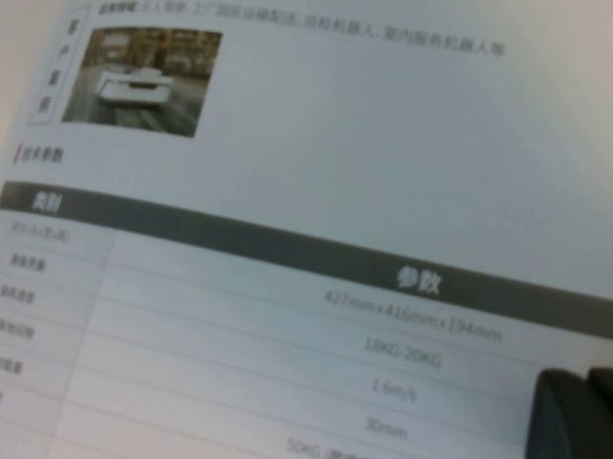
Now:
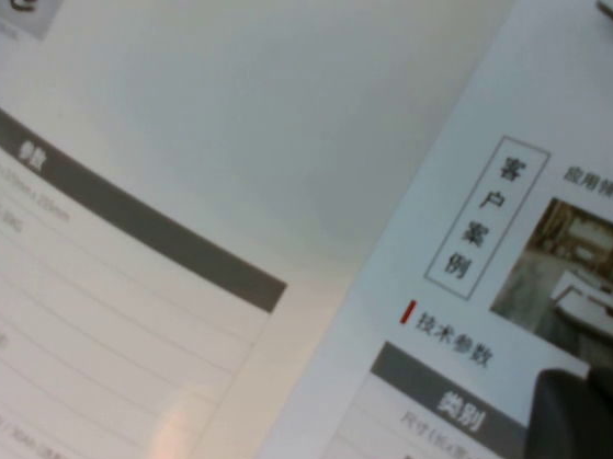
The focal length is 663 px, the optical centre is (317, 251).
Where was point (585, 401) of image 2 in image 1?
on the gripper
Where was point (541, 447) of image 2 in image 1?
on the gripper
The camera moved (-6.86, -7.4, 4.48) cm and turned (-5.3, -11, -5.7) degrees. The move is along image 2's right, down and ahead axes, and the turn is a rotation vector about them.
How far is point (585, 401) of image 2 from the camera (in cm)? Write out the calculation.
In image 1: it moves with the camera, so can't triangulate
Depth ≈ 10.4 cm
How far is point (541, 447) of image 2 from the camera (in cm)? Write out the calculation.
In image 1: it moves with the camera, so can't triangulate
Depth ≈ 11.1 cm
